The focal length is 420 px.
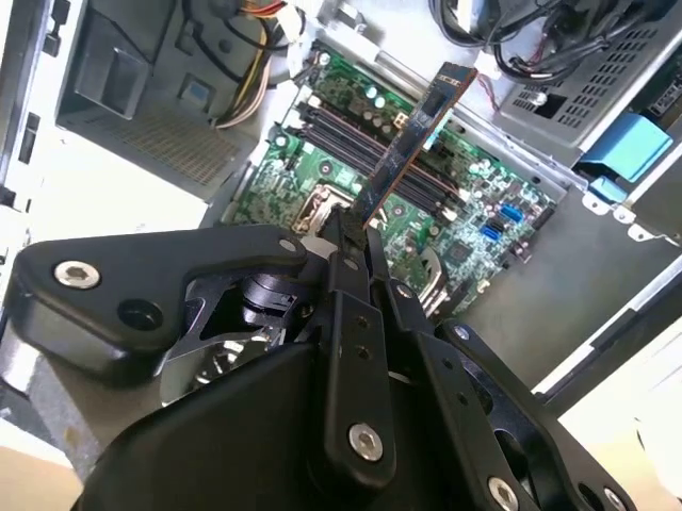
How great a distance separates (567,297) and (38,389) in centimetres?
33.6

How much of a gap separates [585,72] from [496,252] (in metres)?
0.180

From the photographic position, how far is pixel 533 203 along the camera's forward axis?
14.69 inches

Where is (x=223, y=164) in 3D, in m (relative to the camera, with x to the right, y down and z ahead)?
(-0.078, -0.060, 0.281)

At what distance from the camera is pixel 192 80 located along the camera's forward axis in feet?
1.108

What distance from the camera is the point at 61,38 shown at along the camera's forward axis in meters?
0.182

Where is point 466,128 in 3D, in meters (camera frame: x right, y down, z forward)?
(0.107, -0.107, 0.355)

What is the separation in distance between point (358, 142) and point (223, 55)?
12.6cm

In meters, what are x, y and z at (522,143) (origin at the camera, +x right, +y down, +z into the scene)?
(0.130, -0.079, 0.297)

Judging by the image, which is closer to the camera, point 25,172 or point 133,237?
point 133,237

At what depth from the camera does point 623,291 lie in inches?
10.79

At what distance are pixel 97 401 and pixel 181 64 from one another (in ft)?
1.094

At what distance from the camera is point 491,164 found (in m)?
0.359

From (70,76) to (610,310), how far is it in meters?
0.338

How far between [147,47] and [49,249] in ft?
1.030

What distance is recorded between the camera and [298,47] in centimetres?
31.8

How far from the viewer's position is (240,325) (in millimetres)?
104

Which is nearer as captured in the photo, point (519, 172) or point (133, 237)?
point (133, 237)

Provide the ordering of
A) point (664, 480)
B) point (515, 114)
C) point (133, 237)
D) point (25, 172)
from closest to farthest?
1. point (133, 237)
2. point (25, 172)
3. point (515, 114)
4. point (664, 480)

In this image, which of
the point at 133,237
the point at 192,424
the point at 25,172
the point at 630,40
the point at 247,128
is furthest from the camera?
the point at 247,128

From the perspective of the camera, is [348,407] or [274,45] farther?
[274,45]

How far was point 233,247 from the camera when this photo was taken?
9.8 cm

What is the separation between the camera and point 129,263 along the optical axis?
2.98 inches
